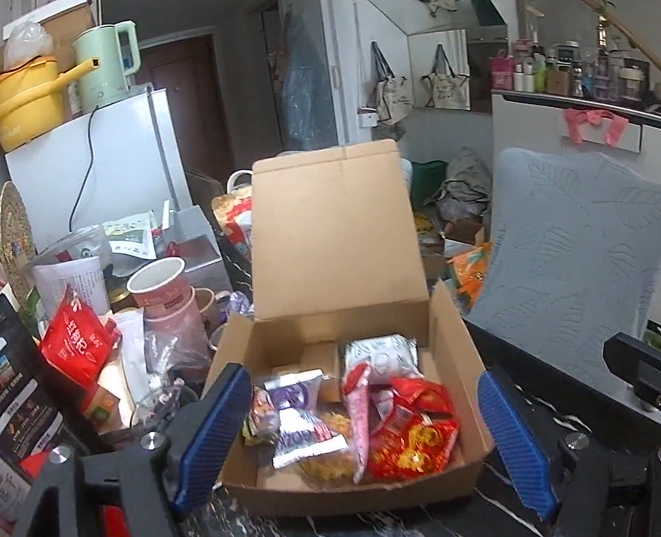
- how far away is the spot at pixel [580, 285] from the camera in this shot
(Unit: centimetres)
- About 58 centimetres.
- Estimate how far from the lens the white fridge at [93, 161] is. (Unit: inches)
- About 30 inches.
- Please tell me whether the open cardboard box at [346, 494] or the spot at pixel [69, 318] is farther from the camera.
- My answer is the spot at pixel [69, 318].
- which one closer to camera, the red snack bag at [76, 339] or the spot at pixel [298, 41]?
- The red snack bag at [76, 339] is the nearer one.
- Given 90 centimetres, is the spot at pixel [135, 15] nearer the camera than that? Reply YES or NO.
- NO.
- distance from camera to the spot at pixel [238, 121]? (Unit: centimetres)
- Close to 335 centimetres.
